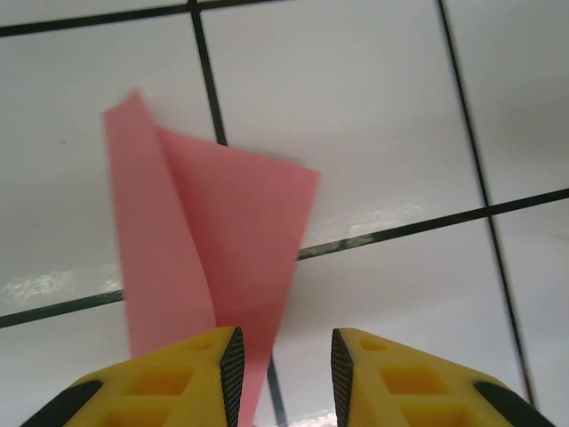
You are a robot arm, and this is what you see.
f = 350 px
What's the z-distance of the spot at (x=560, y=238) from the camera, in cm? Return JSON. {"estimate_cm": 14.6}
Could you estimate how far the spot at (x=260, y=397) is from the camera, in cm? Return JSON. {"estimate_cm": 12.9}
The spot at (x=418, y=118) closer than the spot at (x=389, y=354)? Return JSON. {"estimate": false}
